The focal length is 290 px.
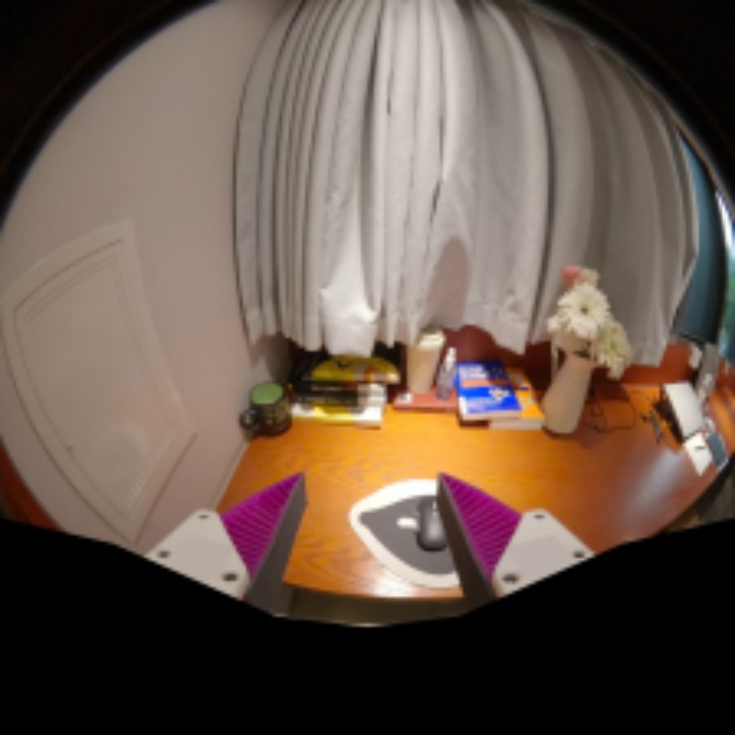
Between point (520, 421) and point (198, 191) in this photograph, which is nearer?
point (198, 191)

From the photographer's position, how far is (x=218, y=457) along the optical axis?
1.606 ft

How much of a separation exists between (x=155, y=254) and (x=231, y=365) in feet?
0.958

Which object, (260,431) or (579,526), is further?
(260,431)

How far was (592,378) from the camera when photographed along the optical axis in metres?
0.752

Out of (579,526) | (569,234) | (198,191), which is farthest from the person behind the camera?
(569,234)

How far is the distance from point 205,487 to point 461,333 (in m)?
0.711

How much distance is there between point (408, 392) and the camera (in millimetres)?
726

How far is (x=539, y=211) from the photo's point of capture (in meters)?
0.413

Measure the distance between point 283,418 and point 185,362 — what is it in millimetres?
272

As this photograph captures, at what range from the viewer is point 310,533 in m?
0.433

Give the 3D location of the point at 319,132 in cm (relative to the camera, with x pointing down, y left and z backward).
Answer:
(-40.7, 8.4, -36.8)

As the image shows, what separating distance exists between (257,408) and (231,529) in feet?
1.715

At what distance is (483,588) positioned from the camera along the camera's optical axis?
0.206 feet

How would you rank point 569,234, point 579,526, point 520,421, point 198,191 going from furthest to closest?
point 520,421, point 569,234, point 579,526, point 198,191

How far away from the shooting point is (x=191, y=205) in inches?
13.31

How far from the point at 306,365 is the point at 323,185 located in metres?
0.456

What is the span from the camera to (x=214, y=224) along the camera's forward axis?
41.5cm

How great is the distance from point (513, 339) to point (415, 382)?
26.1 cm

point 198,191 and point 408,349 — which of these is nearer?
point 198,191

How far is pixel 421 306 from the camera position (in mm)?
559

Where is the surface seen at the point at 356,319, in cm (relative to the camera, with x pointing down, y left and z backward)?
(-8.5, 2.2, -52.0)

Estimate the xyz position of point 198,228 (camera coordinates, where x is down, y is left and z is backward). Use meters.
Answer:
(-0.230, 0.281, -0.372)
